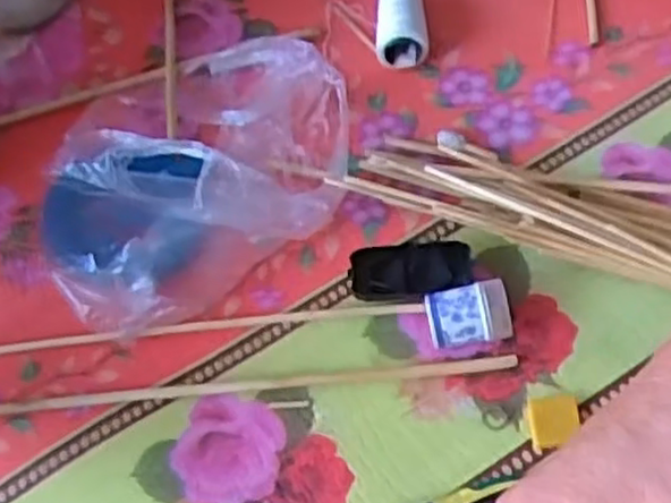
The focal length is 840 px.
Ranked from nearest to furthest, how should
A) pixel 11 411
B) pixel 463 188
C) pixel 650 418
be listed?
pixel 650 418 < pixel 11 411 < pixel 463 188

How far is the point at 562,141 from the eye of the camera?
84.0cm

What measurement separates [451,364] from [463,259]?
0.327ft

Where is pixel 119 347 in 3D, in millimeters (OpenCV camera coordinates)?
(-193, 85, 746)

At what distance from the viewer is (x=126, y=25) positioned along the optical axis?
0.939 meters

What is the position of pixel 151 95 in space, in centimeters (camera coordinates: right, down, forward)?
(-19.1, -16.1, 87.5)

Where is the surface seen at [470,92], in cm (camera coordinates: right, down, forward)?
(14.1, -16.6, 88.2)

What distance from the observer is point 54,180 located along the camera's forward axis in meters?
0.797

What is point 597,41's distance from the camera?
0.908m

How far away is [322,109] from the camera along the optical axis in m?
0.830

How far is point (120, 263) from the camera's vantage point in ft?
2.330

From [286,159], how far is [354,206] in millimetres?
82

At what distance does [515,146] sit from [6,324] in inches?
20.38

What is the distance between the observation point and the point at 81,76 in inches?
35.64

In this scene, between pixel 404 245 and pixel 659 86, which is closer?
pixel 404 245

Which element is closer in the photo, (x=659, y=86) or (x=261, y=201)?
(x=261, y=201)

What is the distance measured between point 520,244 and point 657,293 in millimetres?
124

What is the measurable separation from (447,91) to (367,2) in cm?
13.9

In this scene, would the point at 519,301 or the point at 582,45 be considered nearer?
the point at 519,301

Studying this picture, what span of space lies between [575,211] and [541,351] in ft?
0.452

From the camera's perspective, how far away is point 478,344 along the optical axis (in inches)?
28.40

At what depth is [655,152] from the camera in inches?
32.73

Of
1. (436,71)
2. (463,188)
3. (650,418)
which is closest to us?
(650,418)
